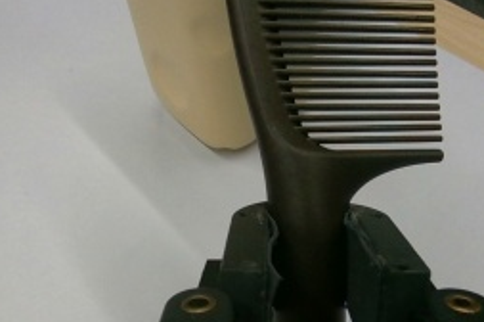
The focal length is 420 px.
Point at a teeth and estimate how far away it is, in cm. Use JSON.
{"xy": [349, 33], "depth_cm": 9.0}
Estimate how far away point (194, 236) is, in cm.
22.4
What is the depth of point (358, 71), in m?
0.090
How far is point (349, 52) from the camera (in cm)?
9.0
